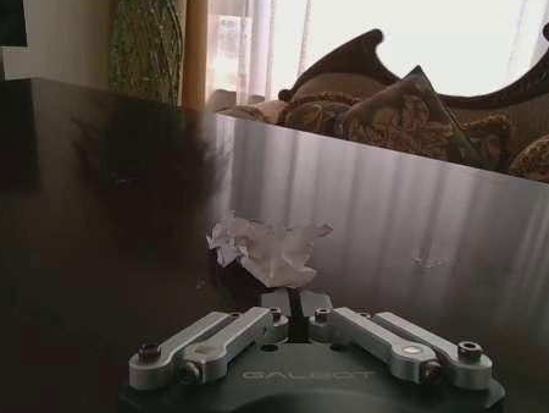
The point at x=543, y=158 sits 124 centimeters from the camera.
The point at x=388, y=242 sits 29 centimeters from the camera.
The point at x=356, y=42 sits 168 centimeters from the camera.
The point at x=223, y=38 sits 262 centimeters from the camera.
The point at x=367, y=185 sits 38 centimeters from the camera.
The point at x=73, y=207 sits 31 centimeters from the camera.
